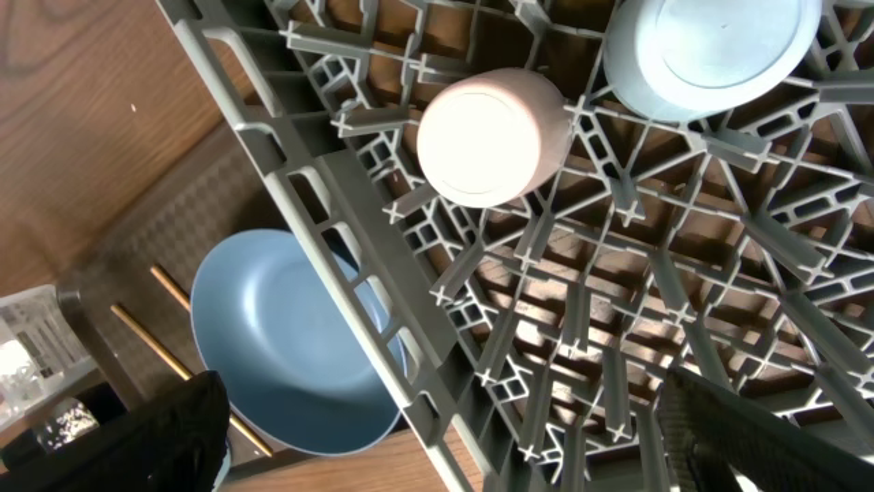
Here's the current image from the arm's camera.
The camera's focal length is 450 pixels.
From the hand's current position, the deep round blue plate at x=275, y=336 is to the left.
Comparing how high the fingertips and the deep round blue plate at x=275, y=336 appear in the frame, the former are lower.
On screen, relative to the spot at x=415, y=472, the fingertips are higher.
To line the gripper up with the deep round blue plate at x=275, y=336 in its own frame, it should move 0.150 m to the left and 0.181 m down.
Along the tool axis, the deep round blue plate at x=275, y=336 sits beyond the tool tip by 0.269 m.
